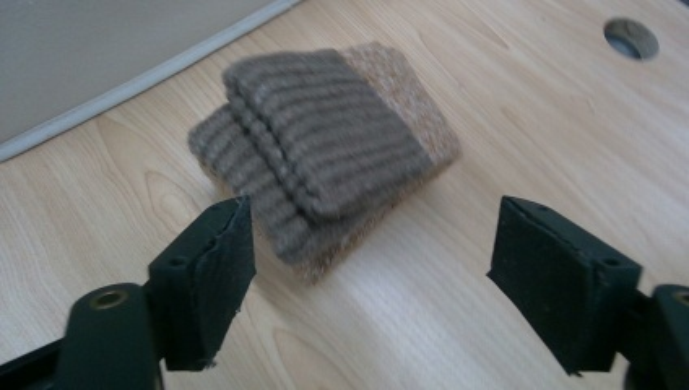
**Is the point at column 663, row 72 or the point at column 307, row 78 the nearer one?**
the point at column 307, row 78

**Work out which of the point at column 145, row 241 and the point at column 247, row 249 is closer to the camera.**
It's the point at column 247, row 249.

**Check whether the distance from the camera to the point at column 455, row 372 exceeds 38 centimeters. (Y/N)**
N

**Give me the range from the camera to the point at column 280, row 281.**
I'd say 20.3 centimeters.

**depth of the point at column 413, row 197**
I'd estimate 23.2 centimeters.

**How far apart are the point at column 455, row 372 and the point at column 307, row 78 in real space, point to point?**
Estimated: 17.3 centimeters.

